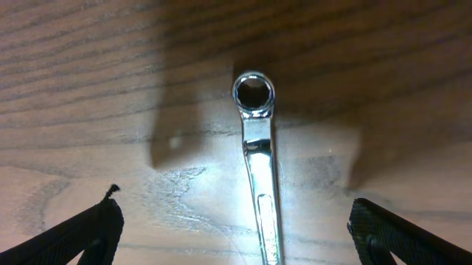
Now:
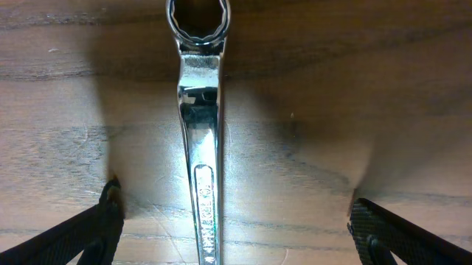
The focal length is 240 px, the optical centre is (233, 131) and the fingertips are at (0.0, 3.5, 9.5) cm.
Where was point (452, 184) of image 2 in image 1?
out of view
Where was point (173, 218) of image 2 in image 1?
[242, 237]
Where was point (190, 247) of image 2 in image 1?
[257, 262]
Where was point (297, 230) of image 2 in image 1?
[349, 247]
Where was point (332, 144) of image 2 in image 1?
[367, 172]
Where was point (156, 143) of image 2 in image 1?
[228, 179]
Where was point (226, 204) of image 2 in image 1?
[284, 225]
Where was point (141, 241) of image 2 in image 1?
[217, 256]
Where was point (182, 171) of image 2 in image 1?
[248, 199]
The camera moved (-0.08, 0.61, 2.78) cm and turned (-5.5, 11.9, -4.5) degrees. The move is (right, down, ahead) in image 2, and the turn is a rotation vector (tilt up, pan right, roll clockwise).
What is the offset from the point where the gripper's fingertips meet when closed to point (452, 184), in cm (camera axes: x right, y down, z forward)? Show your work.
Match in image 1: out of view, so can't triangulate
Estimated depth ≈ 9.3 cm
Right of the camera = (x − centre x) × depth ÷ focal length = (452 − 233) × 9.3 ÷ 240 = 8.5 cm
Down from the camera = (y − centre y) × depth ÷ focal length = (184 − 131) × 9.3 ÷ 240 = 2.1 cm
Offset = (right, down, depth) − fingertips = (8.5, 2.1, 9.3) − (0.0, 3.5, 9.5) = (8.5, -1.4, -0.2) cm
If I closed now, would that point be between the fingertips? no
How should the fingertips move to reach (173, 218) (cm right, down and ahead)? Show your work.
Match in image 1: (242, 237)
Lens distortion: small
With the camera's turn undone = (242, 237) rotated by (5.5, -11.9, 4.5) degrees = (185, 210)
Disparity in x = 185 − 173 = 12 px
Pixels from centre = 185 − 233 = -48 px
Depth = (focal length × move right − pixels from centre × move ahead) ÷ disparity = (240 × (-0.08) − (-48) × 2.78) ÷ 12 = (-19.2 − (-133.44)) ÷ 12 = 114.24 ÷ 12 = 9.5 cm
Right of the camera = (x − centre x) × depth ÷ focal length = (173 − 233) × 9.5 ÷ 240 = -2.4 cm
Down from the camera = (y − centre y) × depth ÷ focal length = (218 − 131) × 9.5 ÷ 240 = 3.4 cm
Offset = (right, down, depth) − fingertips = (-2.4, 3.4, 9.5) − (0.0, 3.5, 9.5) = (-2.4, -0.1, 0.0) cm
If I closed now, would that point be between the fingertips? maybe
